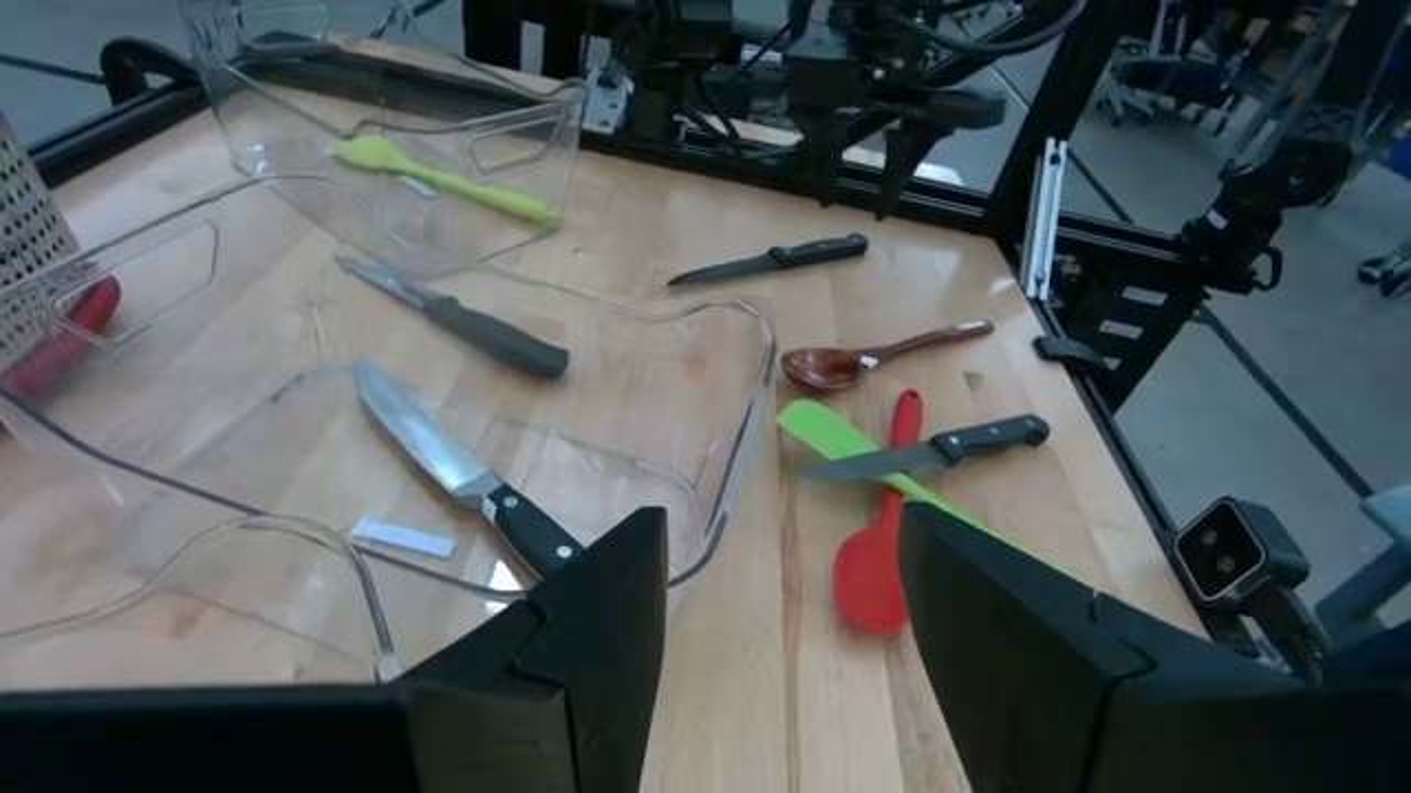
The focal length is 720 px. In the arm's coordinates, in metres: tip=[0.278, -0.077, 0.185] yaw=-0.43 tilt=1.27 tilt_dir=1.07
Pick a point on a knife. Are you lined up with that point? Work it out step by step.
Knife: pixel (453, 461)
Where the gripper would land if it went straight down: below the image
Error right in the image ≈ -0.094 m
Error up in the image ≈ 0.171 m
Image right, in the arm's axes = (cos(yaw), sin(yaw)) = (cos(-0.43), sin(-0.43)) = (0.909, -0.417)
Image up, in the arm's axes = (-sin(yaw), cos(yaw)) = (0.417, 0.909)
Move = error right · image right + error up · image up = -0.094 · (0.909, -0.417) + 0.171 · (0.417, 0.909) = (-0.014, 0.195) m
Goal = tip + move = (0.278, -0.077) + (-0.014, 0.195) = (0.264, 0.118) m
Distance to move = √((-0.014)² + 0.195²) = 0.196 m
Lined up (within 0.02 m)? 0.196 ≥ 0.02, so no
